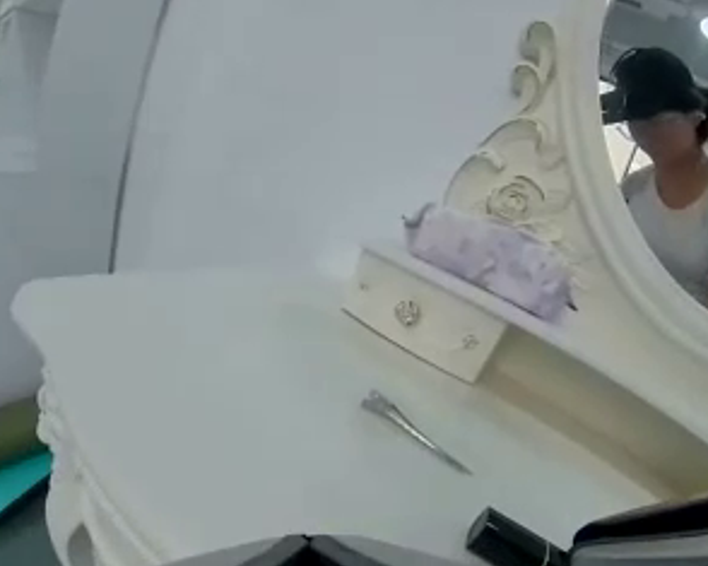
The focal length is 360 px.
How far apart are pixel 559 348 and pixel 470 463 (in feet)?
0.477

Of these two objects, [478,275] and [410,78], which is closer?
[478,275]

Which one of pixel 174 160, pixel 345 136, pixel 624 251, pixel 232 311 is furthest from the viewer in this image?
pixel 174 160

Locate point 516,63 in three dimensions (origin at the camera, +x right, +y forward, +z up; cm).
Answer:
(19.7, 41.4, 26.8)

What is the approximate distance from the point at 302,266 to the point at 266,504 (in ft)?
1.598

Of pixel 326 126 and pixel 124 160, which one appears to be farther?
pixel 124 160

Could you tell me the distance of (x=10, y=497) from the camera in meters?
0.551

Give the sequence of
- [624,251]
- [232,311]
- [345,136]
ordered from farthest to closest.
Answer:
[345,136]
[624,251]
[232,311]

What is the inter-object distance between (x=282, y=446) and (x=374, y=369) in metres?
0.143

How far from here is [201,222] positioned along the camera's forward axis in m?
0.735

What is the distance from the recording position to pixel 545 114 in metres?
0.406

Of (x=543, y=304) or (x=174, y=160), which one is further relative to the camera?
(x=174, y=160)

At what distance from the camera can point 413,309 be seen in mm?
366

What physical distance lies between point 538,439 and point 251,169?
0.612 m

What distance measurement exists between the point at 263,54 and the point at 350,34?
0.188 meters

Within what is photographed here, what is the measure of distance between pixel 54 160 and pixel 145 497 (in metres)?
0.952

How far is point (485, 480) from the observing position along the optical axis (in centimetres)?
21.3

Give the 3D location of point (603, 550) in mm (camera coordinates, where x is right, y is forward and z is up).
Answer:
(108, 112, -103)

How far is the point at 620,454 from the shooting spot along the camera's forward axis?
1.125ft

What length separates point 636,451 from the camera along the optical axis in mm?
353

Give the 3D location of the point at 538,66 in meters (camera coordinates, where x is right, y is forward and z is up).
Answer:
(0.219, 0.402, 0.262)

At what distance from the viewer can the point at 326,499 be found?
0.153 metres

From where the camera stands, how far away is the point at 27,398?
77.6 centimetres
